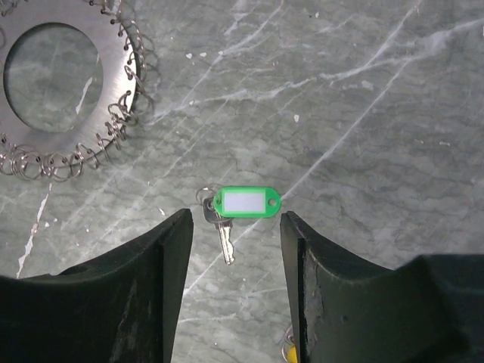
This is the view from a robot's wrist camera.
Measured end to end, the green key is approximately two inches.
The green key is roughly one inch across.
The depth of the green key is nine inches.
